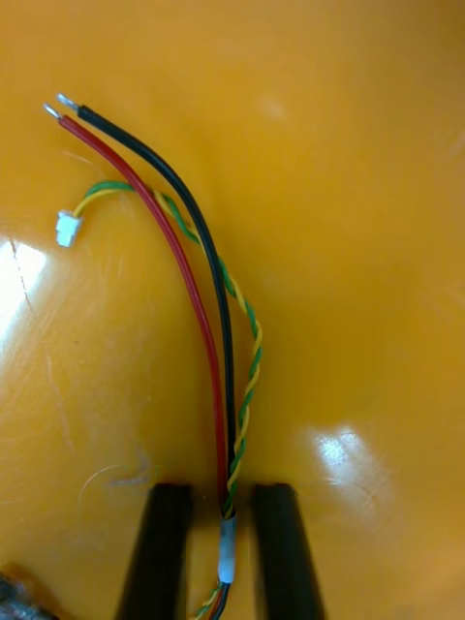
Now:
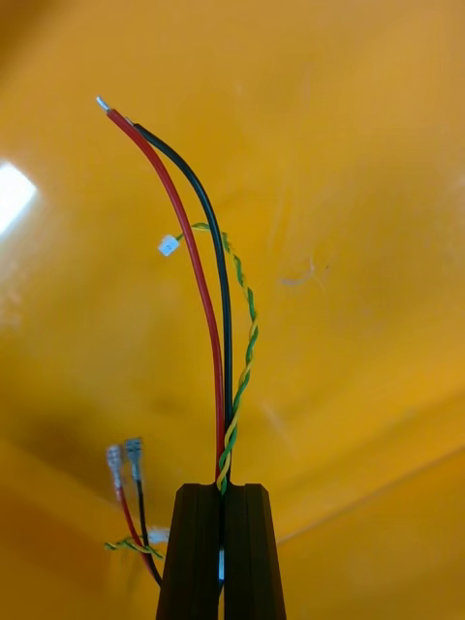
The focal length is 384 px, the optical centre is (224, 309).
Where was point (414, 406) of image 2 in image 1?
[404, 603]
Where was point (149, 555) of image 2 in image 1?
out of view
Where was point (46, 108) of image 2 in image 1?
out of view
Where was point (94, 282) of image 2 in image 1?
out of view
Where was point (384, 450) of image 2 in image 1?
out of view
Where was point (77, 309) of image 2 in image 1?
out of view
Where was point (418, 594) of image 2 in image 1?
out of view
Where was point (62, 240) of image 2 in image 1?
out of view
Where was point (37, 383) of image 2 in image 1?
out of view
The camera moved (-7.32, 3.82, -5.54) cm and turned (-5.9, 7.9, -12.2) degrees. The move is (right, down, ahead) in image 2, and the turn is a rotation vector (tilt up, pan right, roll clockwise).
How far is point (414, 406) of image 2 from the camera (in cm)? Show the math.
Match in image 1: (404, 603)
Lens distortion: too large to triangulate
Depth by eye ≈ 18.5 cm
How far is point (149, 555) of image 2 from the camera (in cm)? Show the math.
Match in image 1: out of view, so can't triangulate
Depth by eye ≈ 21.5 cm
